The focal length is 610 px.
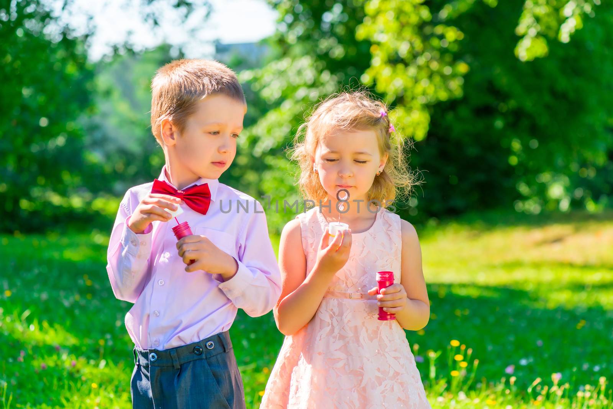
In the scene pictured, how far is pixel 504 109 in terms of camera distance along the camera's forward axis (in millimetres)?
15141

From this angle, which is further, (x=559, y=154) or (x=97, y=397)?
(x=559, y=154)

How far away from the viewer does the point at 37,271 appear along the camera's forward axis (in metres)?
7.23

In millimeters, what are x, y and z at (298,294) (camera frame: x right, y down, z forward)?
(-34, 372, 2535)

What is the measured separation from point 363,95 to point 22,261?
21.7 feet

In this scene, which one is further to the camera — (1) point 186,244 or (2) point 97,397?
(2) point 97,397

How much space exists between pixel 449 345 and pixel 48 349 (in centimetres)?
334

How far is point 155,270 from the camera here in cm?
235

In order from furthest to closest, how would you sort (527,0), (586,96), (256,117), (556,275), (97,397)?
(256,117) > (586,96) > (556,275) > (527,0) > (97,397)

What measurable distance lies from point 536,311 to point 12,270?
20.7 feet

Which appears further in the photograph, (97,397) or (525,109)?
(525,109)

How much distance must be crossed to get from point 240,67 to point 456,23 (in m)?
17.7

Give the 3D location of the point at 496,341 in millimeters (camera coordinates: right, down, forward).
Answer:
(1825, 1311, 5895)

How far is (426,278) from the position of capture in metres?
10.6

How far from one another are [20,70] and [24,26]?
586 mm

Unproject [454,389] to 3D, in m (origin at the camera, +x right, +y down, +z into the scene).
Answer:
(0.99, 1.24, 4.12)

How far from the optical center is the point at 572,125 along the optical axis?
14.6 metres

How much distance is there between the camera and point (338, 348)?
8.39 ft

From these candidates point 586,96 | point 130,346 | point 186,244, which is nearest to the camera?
point 186,244

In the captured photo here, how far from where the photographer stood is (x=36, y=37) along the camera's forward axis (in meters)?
8.37

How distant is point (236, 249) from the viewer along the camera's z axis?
2.42 meters

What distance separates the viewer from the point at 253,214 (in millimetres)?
2455

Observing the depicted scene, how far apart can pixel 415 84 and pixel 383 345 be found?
7614 millimetres
